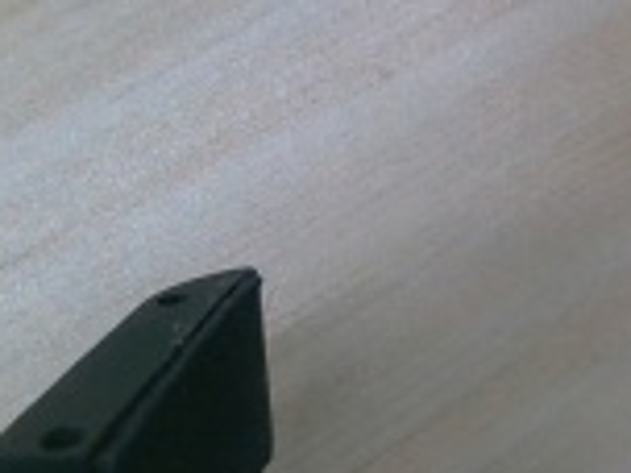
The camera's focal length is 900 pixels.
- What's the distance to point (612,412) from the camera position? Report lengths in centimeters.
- About 12.4 cm
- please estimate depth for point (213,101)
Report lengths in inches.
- About 5.1 in
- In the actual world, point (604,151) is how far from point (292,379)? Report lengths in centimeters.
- About 5.6 cm
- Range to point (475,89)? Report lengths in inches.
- About 5.1 in
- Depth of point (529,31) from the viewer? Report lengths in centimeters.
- About 13.1 cm
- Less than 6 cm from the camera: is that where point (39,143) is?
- No
